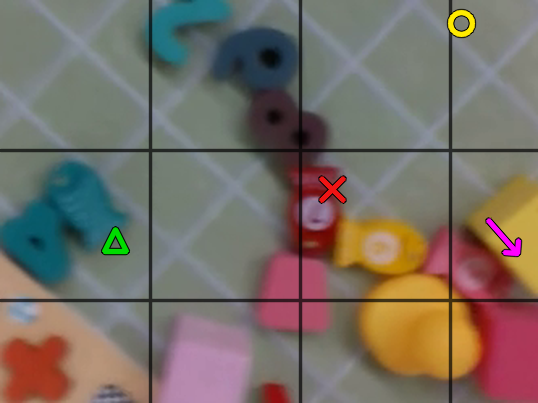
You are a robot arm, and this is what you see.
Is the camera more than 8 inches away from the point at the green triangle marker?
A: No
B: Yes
B: Yes

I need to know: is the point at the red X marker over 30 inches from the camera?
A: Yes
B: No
B: No

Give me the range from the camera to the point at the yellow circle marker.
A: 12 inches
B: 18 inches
B: 18 inches

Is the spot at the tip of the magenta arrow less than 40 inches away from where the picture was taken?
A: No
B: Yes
B: Yes

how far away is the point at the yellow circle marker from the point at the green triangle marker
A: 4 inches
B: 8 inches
B: 8 inches

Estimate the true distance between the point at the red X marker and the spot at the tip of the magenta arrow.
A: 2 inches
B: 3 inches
B: 3 inches

